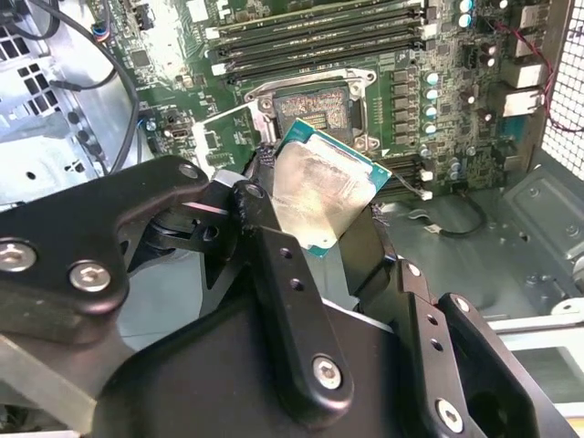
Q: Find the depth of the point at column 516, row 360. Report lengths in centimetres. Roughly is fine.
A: Somewhere near 10 cm.
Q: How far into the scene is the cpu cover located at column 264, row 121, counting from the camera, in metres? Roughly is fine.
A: 0.29 m, roughly.
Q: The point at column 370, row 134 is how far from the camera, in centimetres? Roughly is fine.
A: 30 cm.
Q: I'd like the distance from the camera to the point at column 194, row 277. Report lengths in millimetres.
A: The camera is 309 mm from the point at column 194, row 277.
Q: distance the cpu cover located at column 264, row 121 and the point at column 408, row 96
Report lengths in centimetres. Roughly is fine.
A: That's roughly 11 cm.
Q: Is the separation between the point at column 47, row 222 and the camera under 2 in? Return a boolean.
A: false
